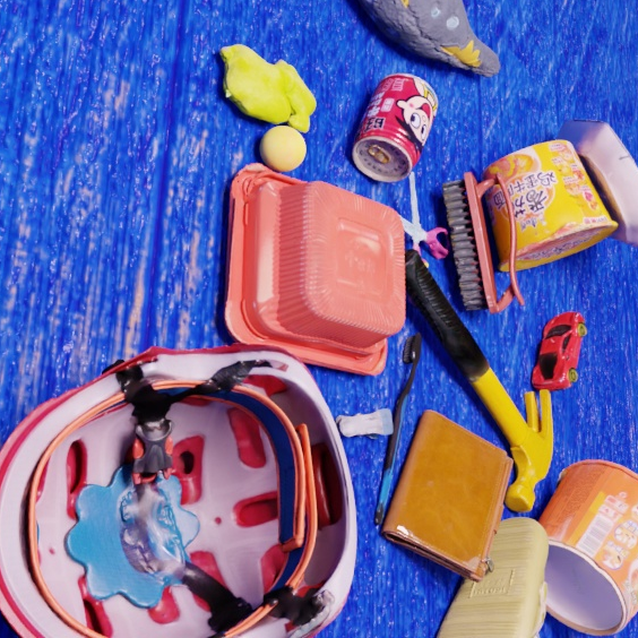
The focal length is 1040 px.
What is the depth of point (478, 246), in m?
1.046
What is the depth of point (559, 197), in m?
1.089
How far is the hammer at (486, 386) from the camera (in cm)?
104.0
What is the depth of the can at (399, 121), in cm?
102.1
